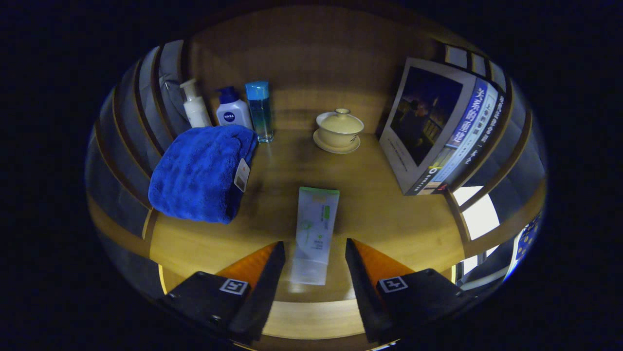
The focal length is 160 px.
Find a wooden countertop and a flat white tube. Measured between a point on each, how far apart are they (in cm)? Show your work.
Wooden countertop: at (390, 224), depth ≈ 22.9 cm
Flat white tube: at (315, 233), depth ≈ 21.9 cm
Difference across the image ≈ 12.1 cm
Depth difference = 22.9 - 21.9 = 1.0 cm
Distance = √(difference across the image² + depth difference²) = √(12.1² + 1.0²) = 12.1 cm
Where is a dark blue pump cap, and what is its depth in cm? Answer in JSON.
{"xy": [228, 95], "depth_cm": 23.6}
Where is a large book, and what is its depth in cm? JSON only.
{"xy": [428, 124], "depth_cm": 18.4}
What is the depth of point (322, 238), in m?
0.21
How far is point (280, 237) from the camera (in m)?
0.21
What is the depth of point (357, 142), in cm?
32.3
